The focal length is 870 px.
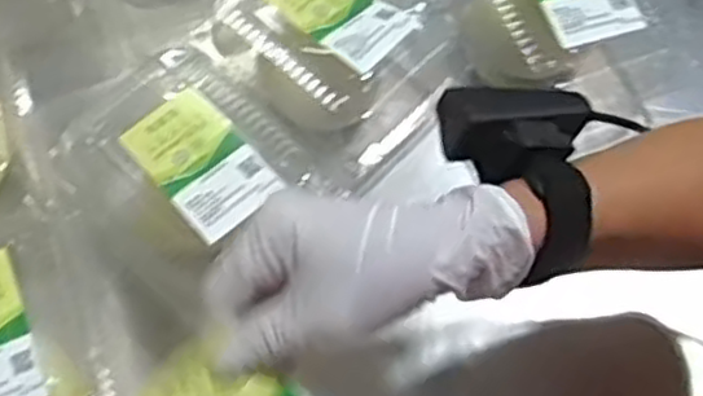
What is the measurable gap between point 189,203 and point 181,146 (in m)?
0.042

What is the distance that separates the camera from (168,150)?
55.6 centimetres

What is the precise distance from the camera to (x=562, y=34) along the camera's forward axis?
592 millimetres

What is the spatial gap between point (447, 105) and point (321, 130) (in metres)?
0.215

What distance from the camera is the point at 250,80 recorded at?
2.046 feet

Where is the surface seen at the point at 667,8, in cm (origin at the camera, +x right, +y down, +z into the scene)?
(25.5, -15.4, 71.4)

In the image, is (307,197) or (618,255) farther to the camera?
(618,255)

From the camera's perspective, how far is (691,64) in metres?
0.699

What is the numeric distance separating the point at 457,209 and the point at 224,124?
9.04 inches

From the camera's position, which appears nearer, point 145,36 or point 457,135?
point 457,135

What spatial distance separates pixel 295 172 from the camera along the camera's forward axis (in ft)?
1.927

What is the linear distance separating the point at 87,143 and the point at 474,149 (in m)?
0.292

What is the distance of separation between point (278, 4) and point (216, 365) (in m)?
0.314

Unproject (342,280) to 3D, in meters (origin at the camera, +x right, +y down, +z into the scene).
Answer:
(-0.004, 0.033, 0.352)

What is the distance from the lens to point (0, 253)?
0.522m

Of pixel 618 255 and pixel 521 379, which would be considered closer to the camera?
pixel 618 255

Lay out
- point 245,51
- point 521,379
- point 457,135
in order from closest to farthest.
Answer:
1. point 457,135
2. point 245,51
3. point 521,379

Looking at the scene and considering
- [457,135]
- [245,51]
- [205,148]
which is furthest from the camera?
[245,51]

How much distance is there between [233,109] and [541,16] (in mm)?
222

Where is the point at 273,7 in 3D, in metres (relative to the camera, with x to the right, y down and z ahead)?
(-0.055, -0.134, 0.603)

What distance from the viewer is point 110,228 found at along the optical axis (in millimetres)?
571

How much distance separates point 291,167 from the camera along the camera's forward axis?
585 millimetres

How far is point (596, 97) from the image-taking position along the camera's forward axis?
26.23 inches
